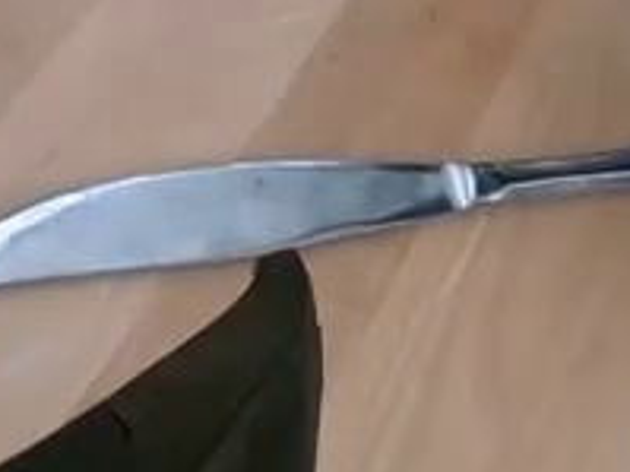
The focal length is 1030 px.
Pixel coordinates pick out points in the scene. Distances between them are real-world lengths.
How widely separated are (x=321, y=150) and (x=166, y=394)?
0.565ft

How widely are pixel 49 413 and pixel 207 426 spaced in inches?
5.80

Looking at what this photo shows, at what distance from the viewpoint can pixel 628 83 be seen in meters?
0.296

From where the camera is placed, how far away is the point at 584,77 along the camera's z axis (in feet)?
0.945

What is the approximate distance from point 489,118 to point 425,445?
8.6 cm

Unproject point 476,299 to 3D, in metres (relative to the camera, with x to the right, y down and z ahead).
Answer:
(0.041, 0.016, 0.260)

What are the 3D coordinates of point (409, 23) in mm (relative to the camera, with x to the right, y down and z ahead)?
(25, -56, 264)

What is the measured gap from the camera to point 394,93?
0.259 m

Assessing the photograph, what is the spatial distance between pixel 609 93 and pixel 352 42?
85 mm

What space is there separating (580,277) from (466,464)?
6.1 centimetres

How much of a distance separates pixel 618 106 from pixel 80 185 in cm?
15.8

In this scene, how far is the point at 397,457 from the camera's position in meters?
0.244

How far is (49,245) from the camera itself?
21.6 cm

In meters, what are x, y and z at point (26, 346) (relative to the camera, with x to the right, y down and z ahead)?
(-0.056, 0.021, 0.212)

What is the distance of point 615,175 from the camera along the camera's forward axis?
0.938 ft

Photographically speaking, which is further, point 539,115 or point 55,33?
point 539,115

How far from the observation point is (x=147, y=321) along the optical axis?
22.3cm

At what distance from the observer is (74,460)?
0.226 ft

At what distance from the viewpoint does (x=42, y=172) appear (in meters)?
0.218
